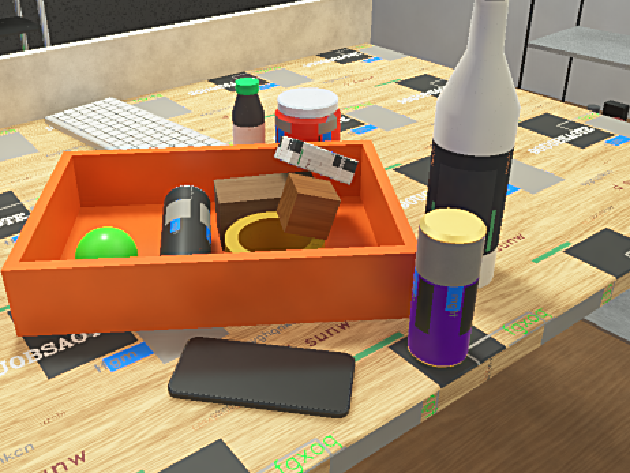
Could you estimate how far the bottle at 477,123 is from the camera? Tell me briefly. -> 61.7 cm, roughly.
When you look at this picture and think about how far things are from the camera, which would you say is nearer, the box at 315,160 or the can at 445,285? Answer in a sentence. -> The can is closest.
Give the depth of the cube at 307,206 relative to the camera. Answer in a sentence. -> It's roughly 66.9 cm from the lens.
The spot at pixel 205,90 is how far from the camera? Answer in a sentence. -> I'd say 123.1 cm.
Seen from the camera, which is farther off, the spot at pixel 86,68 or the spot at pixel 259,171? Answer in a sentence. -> The spot at pixel 86,68 is deeper.
